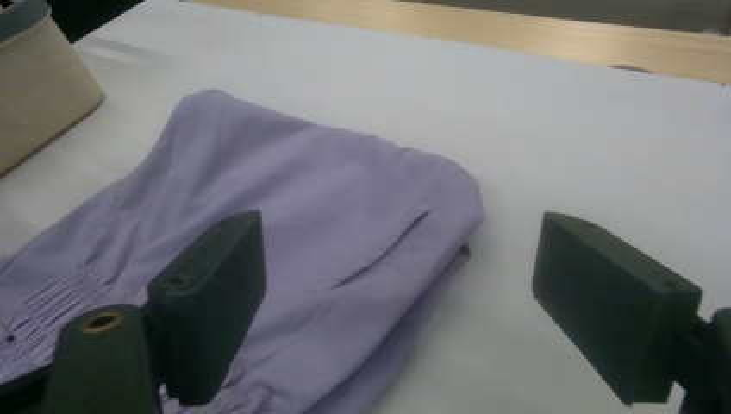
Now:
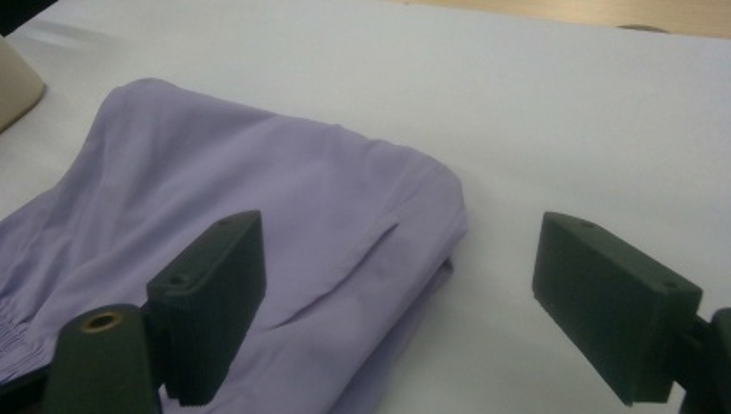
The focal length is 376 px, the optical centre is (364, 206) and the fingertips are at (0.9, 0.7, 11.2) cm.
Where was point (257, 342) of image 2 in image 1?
[311, 300]
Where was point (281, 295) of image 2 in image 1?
[329, 268]
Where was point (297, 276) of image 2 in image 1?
[341, 253]
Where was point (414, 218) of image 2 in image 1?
[441, 207]
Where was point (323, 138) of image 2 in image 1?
[361, 145]
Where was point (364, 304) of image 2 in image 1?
[400, 273]
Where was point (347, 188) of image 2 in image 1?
[382, 186]
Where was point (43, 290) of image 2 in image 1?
[122, 260]
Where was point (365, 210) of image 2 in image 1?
[398, 201]
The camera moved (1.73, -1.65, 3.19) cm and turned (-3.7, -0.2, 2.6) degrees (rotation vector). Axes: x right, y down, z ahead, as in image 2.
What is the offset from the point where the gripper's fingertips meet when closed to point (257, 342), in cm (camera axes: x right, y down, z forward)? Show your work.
In image 1: (311, 300)
Lens distortion: small
With the camera's turn undone = (311, 300) rotated by (3.7, 0.2, -2.6) degrees = (317, 277)
Shift in y = 277 - 342 = -65 px
Pixels from centre = 277 - 206 = 71 px
Depth = (focal length * move down - pixels from centre * move ahead) / shift = (376 * (-1.65) - 71 * 3.19) / (-65) = (-620.4 - 226.49) / (-65) = -846.89 / (-65) = 13.0 cm
Right of the camera = (x - centre x) * depth / focal length = (257 - 364) * 13.0 / 376 = -3.7 cm
Down from the camera = (y - centre y) * depth / focal length = (342 - 206) * 13.0 / 376 = 4.7 cm
From the fingertips = (right, down, depth) - fingertips = (-3.7, 4.7, 13.0) - (0.9, 0.7, 11.2) = (-4.6, 4.0, 1.8) cm
Between the fingers? no
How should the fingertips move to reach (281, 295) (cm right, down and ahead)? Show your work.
In image 1: (329, 268)
Lens distortion: small
With the camera's turn undone = (329, 268) rotated by (3.7, 0.2, -2.6) degrees = (333, 245)
Shift in x = 333 - 281 = 52 px
Pixels from centre = 333 - 364 = -31 px
Depth = (focal length * move right - pixels from centre * move ahead) / shift = (376 * 1.73 - (-31) * 3.19) / 52 = (650.48 - (-98.89)) / 52 = 749.37 / 52 = 14.4 cm
Right of the camera = (x - centre x) * depth / focal length = (281 - 364) * 14.4 / 376 = -3.2 cm
Down from the camera = (y - centre y) * depth / focal length = (295 - 206) * 14.4 / 376 = 3.4 cm
From the fingertips = (right, down, depth) - fingertips = (-3.2, 3.4, 14.4) - (0.9, 0.7, 11.2) = (-4.1, 2.7, 3.2) cm
Between the fingers? no
